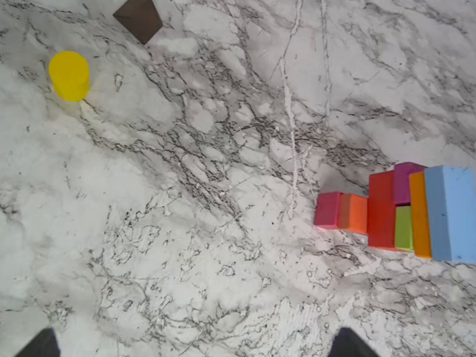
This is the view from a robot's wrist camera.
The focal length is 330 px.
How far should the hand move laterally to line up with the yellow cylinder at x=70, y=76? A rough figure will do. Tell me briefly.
Around 0.09 meters left.
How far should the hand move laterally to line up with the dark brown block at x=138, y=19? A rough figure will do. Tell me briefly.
Around 0.05 meters left.
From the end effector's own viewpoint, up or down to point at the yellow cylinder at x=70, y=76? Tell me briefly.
Nudge it up.
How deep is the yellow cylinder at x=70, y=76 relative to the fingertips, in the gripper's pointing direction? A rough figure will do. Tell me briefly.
Something like 0.20 meters.
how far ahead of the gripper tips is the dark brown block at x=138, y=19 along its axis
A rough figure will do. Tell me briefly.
Approximately 0.26 meters.
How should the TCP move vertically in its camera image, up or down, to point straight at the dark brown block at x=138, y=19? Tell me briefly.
Camera frame says up.
